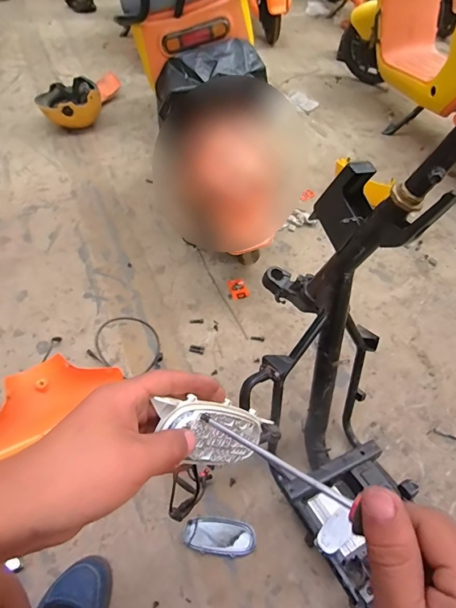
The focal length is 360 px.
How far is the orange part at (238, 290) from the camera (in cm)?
109.5
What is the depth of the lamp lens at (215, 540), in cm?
68.4
